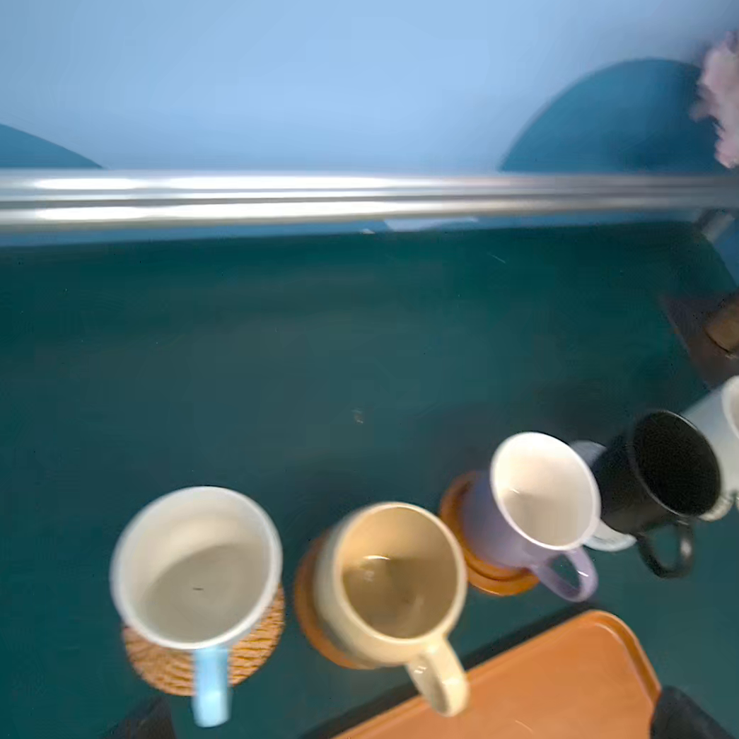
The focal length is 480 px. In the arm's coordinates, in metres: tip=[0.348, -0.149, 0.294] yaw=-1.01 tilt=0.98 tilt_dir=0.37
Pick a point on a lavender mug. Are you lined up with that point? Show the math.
Lavender mug: at (530, 509)
Spot straight below the gripper: (308, 682)
Error right in the image ≈ 0.164 m
Error up in the image ≈ 0.116 m
Image right, in the arm's axes = (cos(yaw), sin(yaw)) = (cos(-1.01), sin(-1.01)) = (0.532, -0.847)
Image up, in the arm's axes = (-sin(yaw), cos(yaw)) = (0.847, 0.532)
Move = error right * image right + error up * image up = 0.164 * (0.532, -0.847) + 0.116 * (0.847, 0.532) = (0.185, -0.077) m
Goal = tip + move = (0.348, -0.149) + (0.185, -0.077) = (0.533, -0.226) m
Distance to move = sqrt(0.185^2 + (-0.077)^2) = 0.200 m
Lined up (within 0.02 m)? 0.200 >= 0.02, so no
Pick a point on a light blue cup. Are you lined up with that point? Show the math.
Light blue cup: at (223, 535)
Spot straight below the gripper: (308, 682)
Error right in the image ≈ -0.064 m
Error up in the image ≈ 0.076 m
Image right, in the arm's axes = (cos(yaw), sin(yaw)) = (cos(-1.01), sin(-1.01)) = (0.532, -0.847)
Image up, in the arm's axes = (-sin(yaw), cos(yaw)) = (0.847, 0.532)
Move = error right * image right + error up * image up = -0.064 * (0.532, -0.847) + 0.076 * (0.847, 0.532) = (0.030, 0.095) m
Goal = tip + move = (0.348, -0.149) + (0.030, 0.095) = (0.378, -0.054) m
Distance to move = sqrt(0.030^2 + 0.095^2) = 0.100 m
Lined up (within 0.02 m)? 0.100 >= 0.02, so no
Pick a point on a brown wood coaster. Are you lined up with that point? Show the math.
Brown wood coaster: at (162, 665)
Spot straight below the gripper: (308, 682)
Error right in the image ≈ -0.096 m
Error up in the image ≈ 0.009 m
Image right, in the arm's axes = (cos(yaw), sin(yaw)) = (cos(-1.01), sin(-1.01)) = (0.532, -0.847)
Image up, in the arm's axes = (-sin(yaw), cos(yaw)) = (0.847, 0.532)
Move = error right * image right + error up * image up = -0.096 * (0.532, -0.847) + 0.009 * (0.847, 0.532) = (-0.043, 0.086) m
Goal = tip + move = (0.348, -0.149) + (-0.043, 0.086) = (0.305, -0.063) m
Distance to move = sqrt((-0.043)^2 + 0.086^2) = 0.096 m
Lined up (within 0.02 m)? 0.096 >= 0.02, so no
